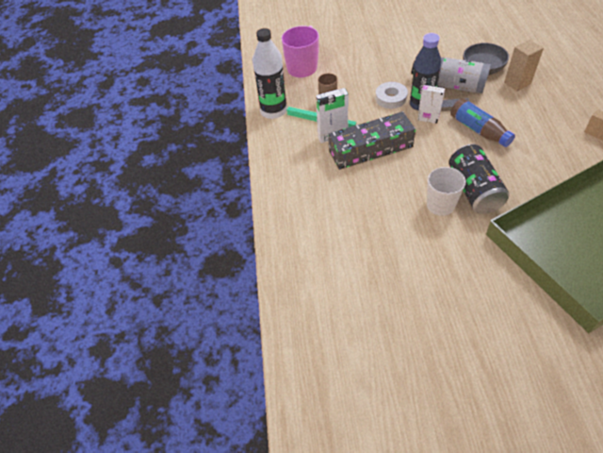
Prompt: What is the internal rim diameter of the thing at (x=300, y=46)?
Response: ~82 mm

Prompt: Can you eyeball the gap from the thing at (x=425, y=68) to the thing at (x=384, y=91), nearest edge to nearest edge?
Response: ~7 mm

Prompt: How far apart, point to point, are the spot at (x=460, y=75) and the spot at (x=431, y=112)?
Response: ~114 mm

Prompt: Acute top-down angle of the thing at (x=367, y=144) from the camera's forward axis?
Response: ~76°

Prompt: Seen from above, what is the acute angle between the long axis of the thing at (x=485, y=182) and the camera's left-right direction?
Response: ~78°

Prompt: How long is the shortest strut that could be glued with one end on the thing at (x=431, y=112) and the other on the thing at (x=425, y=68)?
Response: ~17 mm

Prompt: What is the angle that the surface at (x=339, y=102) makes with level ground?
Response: ~90°

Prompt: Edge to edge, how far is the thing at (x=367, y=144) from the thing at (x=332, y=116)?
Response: ~27 mm

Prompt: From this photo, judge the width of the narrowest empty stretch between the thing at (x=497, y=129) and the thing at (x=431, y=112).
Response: ~20 mm

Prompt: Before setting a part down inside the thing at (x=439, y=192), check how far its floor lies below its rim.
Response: ~64 mm

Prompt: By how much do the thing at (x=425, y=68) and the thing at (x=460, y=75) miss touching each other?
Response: ~20 mm

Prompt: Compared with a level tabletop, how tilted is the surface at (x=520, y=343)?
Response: ~0°

